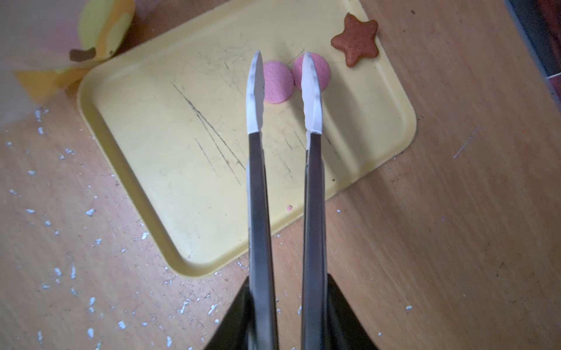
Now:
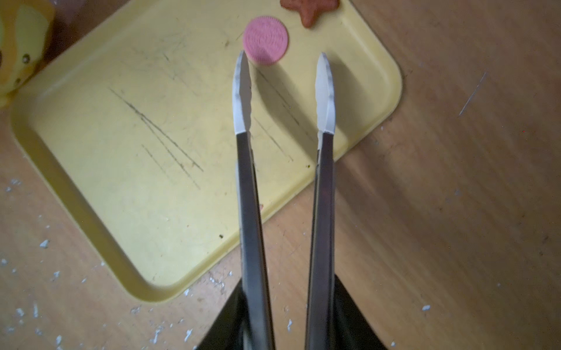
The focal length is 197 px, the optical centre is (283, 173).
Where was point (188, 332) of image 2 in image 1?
[213, 306]
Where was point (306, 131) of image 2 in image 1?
[335, 150]
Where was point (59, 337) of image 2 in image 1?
[92, 298]
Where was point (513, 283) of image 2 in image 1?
[475, 295]
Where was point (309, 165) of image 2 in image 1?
[334, 179]
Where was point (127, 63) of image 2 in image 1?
[191, 64]
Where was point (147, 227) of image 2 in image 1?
[190, 210]
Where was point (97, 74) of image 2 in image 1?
[162, 68]
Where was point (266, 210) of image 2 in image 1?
[294, 211]
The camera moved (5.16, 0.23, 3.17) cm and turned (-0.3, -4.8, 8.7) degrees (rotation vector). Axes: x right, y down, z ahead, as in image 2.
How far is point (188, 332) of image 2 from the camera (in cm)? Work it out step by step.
Same point in image 1: (213, 306)
Lens distortion: small, but non-square pixels can throw off triangulation
Depth by eye: about 18.0 cm
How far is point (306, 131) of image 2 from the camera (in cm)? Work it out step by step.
Same point in image 1: (335, 150)
Lens distortion: small
Corrected for the turn = (335, 150) rotated by (0.3, 4.8, -8.7) degrees = (349, 139)
Parallax in x = 349 - 306 = 43 px
Pixels from centre = 349 - 283 = 66 px
Depth = (focal length * move right - pixels from centre * move ahead) / parallax = (197 * 5.16 - 66 * 3.17) / 43 = (1016.52 - 209.22) / 43 = 807.3 / 43 = 18.8 cm
